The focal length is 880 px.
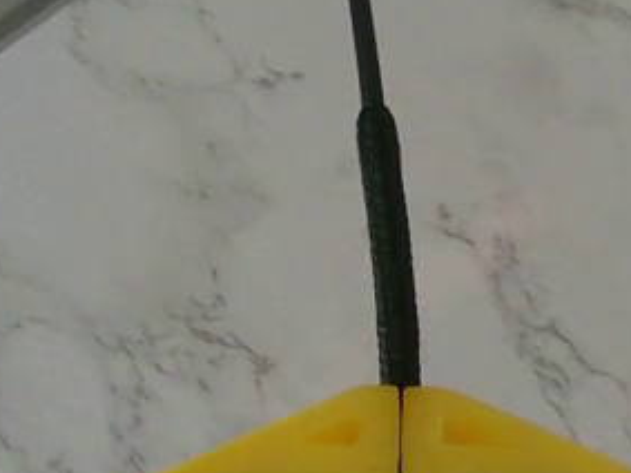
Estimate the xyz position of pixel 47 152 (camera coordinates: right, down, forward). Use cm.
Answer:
(-8.5, -2.7, 28.6)

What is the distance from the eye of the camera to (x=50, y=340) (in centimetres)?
26.6

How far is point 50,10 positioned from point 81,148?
0.057 m

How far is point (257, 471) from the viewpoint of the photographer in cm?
7.5

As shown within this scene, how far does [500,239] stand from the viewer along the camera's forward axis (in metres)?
0.256

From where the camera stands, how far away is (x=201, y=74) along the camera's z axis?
28.7 centimetres

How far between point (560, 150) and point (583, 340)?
5.8 centimetres

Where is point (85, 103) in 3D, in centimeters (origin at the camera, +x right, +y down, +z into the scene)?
(-7.4, -4.4, 29.0)

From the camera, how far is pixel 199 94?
28.5 cm

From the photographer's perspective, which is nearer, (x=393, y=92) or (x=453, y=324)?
(x=453, y=324)

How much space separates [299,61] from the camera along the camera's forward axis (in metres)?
0.284

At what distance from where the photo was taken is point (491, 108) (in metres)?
0.269

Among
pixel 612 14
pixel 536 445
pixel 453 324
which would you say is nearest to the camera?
pixel 536 445

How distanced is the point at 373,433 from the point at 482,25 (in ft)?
0.727

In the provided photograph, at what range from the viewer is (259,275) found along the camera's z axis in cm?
26.3

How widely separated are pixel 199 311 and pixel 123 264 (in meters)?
0.029

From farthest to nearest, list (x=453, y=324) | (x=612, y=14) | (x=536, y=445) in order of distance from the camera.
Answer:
1. (x=612, y=14)
2. (x=453, y=324)
3. (x=536, y=445)

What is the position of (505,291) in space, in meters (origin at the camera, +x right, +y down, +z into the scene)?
(0.055, 0.016, 0.251)

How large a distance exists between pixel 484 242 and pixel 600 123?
53 mm

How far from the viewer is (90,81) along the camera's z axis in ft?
0.958

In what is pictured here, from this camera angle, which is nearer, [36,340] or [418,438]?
[418,438]

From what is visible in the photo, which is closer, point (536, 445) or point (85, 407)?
point (536, 445)

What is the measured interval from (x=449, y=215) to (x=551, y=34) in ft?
0.231
